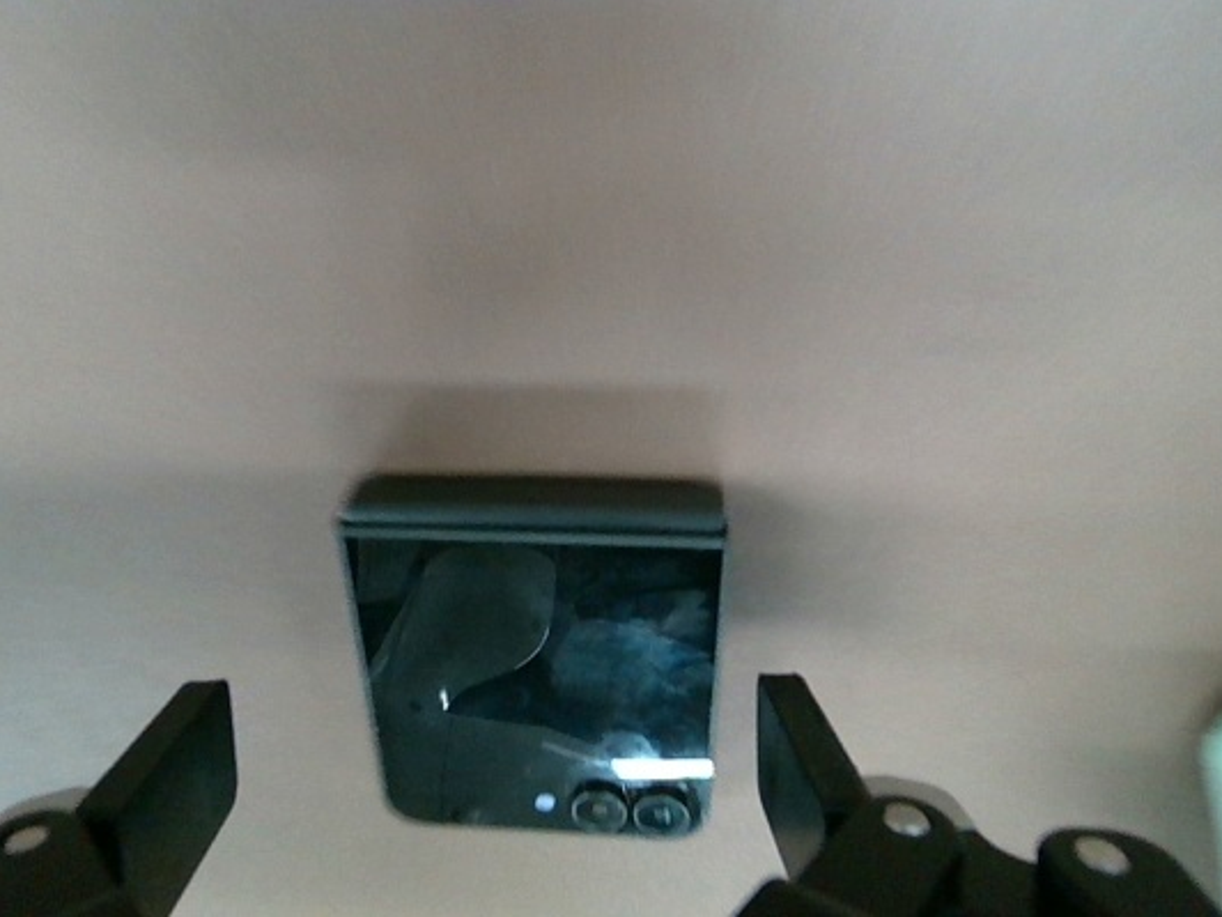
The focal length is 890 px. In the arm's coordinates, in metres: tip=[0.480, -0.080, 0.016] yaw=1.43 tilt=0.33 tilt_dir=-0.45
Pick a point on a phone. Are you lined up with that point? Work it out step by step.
Phone: at (534, 656)
Where the gripper would land: (502, 661)
Offset right in the picture: about 0.007 m
Offset up in the picture: about 0.001 m
Picture right, in the arm's axes = (cos(yaw), sin(yaw)) = (cos(1.43), sin(1.43)) = (0.140, 0.990)
Picture up, in the arm's axes = (-sin(yaw), cos(yaw)) = (-0.990, 0.140)
Move = offset right * picture right + offset up * picture up = 0.007 * (0.140, 0.990) + 0.001 * (-0.990, 0.140) = (0.000, 0.007) m
Target = tip + move = (0.480, -0.080) + (0.000, 0.007) = (0.480, -0.073) m
Distance to move = sqrt(0.000^2 + 0.007^2) = 0.007 m
Lined up (within 0.02 m)? 0.007 < 0.02, so yes
